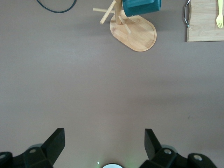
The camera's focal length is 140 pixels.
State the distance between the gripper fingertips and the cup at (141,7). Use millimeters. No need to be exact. 347 millimetres
